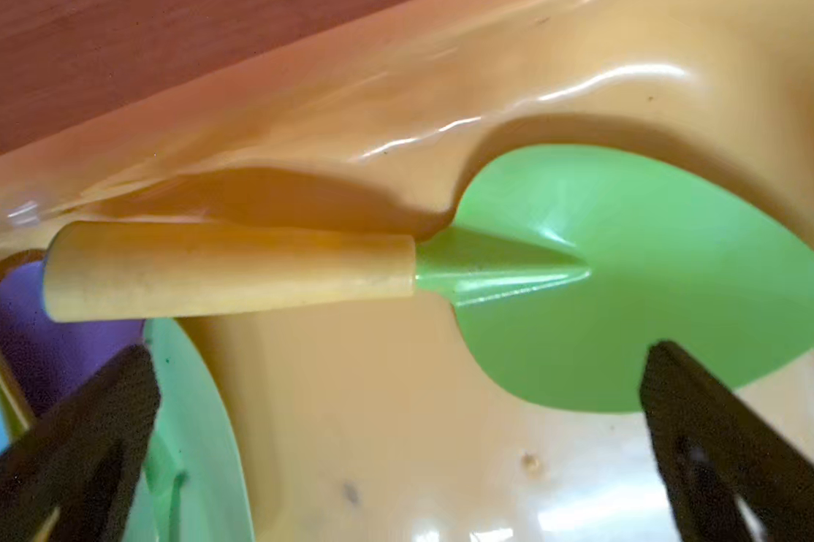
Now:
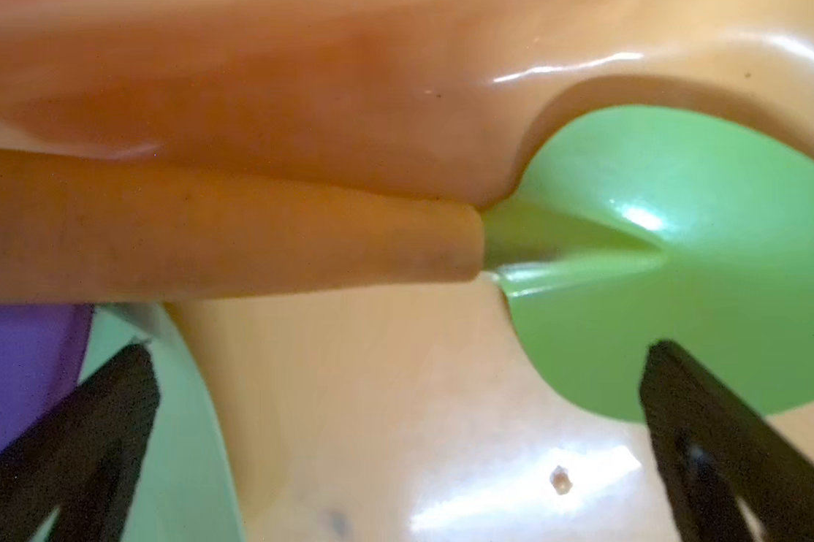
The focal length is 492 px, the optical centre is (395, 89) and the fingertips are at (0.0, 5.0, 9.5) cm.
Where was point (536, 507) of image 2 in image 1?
[511, 486]
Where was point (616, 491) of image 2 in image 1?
[579, 473]
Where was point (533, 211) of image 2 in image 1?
[470, 236]
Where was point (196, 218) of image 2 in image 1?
[198, 260]
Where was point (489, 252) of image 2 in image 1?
[434, 272]
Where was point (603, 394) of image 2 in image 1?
[548, 388]
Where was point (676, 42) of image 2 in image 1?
[573, 82]
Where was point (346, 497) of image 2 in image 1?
[353, 475]
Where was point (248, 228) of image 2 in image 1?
[231, 267]
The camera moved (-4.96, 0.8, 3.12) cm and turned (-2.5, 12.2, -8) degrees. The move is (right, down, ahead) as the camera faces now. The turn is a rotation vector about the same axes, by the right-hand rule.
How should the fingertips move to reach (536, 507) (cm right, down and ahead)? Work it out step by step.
In image 1: (511, 486)
Lens distortion: small
Corrected for the turn = (511, 486) rotated by (2.5, -12.2, 8) degrees = (351, 451)
Parallax in x = 351 − 536 = -185 px
Pixels from centre = 351 − 395 = -44 px
Depth = (focal length × move right − pixels from centre × move ahead) / parallax = (492 × (-4.96) − (-44) × 3.12) / (-185) = (-2440.32 − (-137.28)) / (-185) = -2303.04 / (-185) = 12.4 cm
Right of the camera ≈ 3.6 cm
Down from the camera ≈ 9.9 cm
From the fingertips = (right, down, depth) − fingertips = (3.6, 9.9, 12.4) − (0.0, 5.0, 9.5) = (3.6, 4.9, 2.9) cm
Would the fingertips close on that exact spot? no
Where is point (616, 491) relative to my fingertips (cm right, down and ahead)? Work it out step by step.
In image 1: (579, 473)
Lens distortion: small
Corrected for the turn = (579, 473) rotated by (2.5, -12.2, 8) degrees = (415, 438)
Parallax in x = 415 − 616 = -201 px
Pixels from centre = 415 − 395 = 20 px
Depth = (focal length × move right − pixels from centre × move ahead) / parallax = (492 × (-4.96) − 20 × 3.12) / (-201) = (-2440.32 − 62.4) / (-201) = -2502.72 / (-201) = 12.5 cm
Right of the camera ≈ 5.6 cm
Down from the camera ≈ 9.6 cm
From the fingertips = (right, down, depth) − fingertips = (5.6, 9.6, 12.5) − (0.0, 5.0, 9.5) = (5.6, 4.6, 3.0) cm
Would the fingertips close on that exact spot? no
